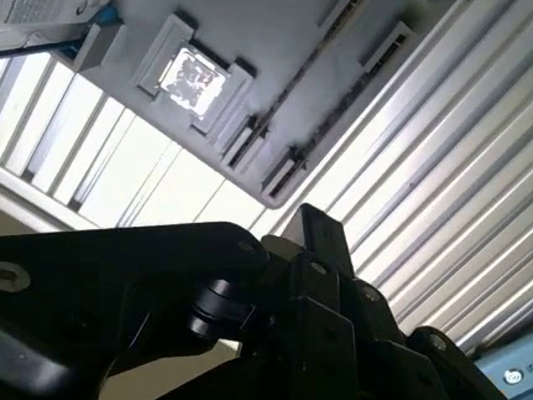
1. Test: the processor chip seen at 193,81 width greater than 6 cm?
no
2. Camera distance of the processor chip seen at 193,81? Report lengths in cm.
31.9 cm
